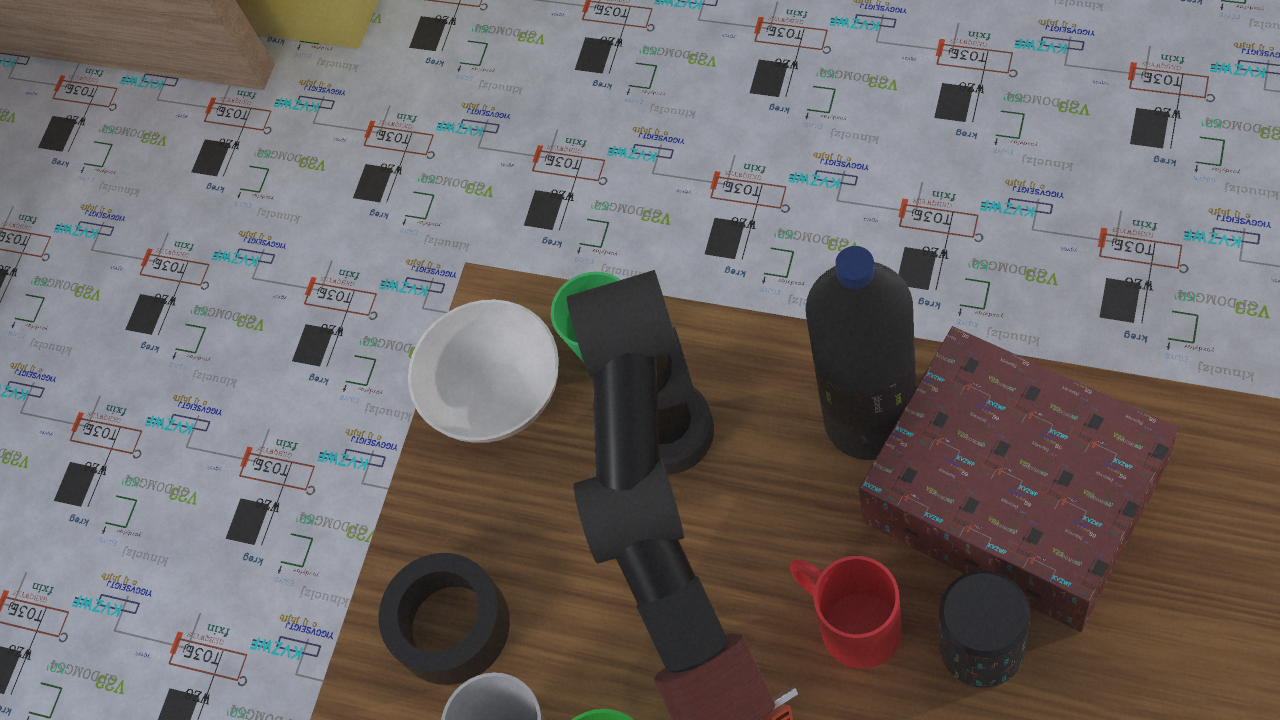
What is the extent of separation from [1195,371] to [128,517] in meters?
1.52

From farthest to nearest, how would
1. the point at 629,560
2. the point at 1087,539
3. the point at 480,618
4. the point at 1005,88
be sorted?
1. the point at 1005,88
2. the point at 480,618
3. the point at 1087,539
4. the point at 629,560

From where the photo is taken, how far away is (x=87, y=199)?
2.68 metres

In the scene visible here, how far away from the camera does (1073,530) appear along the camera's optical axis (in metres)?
1.42

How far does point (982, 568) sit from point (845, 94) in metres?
1.22

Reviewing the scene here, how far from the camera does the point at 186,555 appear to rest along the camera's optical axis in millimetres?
2390

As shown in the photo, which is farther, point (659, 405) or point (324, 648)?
point (324, 648)

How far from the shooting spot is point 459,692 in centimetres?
142.1

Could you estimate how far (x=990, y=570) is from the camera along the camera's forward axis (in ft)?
4.78

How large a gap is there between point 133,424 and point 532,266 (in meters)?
0.64

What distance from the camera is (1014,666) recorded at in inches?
56.26

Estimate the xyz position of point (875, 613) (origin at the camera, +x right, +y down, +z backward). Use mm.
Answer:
(211, 227, -1502)

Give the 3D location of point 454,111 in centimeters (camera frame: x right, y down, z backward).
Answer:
(-29.2, -39.1, -263.9)

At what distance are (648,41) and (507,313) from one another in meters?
1.09

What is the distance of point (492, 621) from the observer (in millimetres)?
1511

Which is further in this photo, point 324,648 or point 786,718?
point 324,648

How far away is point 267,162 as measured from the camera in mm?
2656
